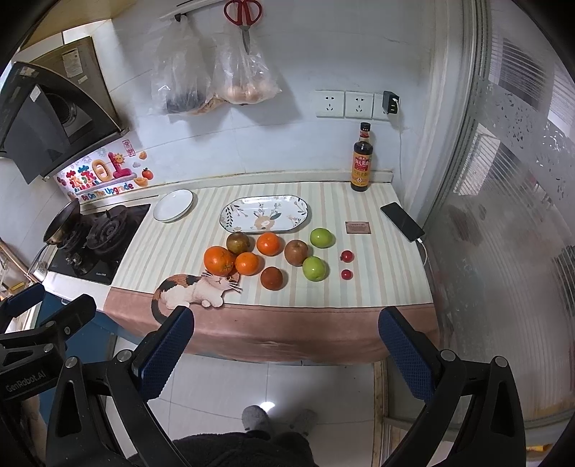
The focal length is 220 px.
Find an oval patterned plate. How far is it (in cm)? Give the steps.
Position in the image: (234, 215)
Edge pixels: (219, 217), (309, 212)
Size in the image = √((309 - 219)² + (217 - 212)²) = 90 px
Actual size ≈ 28.5 cm
Depth = focal length × actual size / size in the image = 220 × 28.5 / 90 = 69.7 cm
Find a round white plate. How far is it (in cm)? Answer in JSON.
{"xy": [173, 204], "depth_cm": 79.2}
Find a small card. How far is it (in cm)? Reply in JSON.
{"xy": [357, 228], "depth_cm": 64.1}
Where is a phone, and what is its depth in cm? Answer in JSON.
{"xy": [402, 221], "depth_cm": 63.0}
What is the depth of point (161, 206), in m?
0.79
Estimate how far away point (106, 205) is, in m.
0.90
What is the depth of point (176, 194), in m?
0.81
